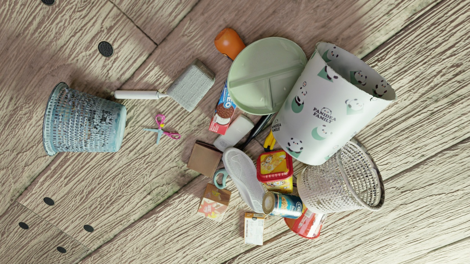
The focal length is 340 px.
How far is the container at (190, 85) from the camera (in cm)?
95.8
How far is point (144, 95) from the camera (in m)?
1.024
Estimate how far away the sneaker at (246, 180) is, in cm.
111.9
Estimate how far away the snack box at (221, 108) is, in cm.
99.5
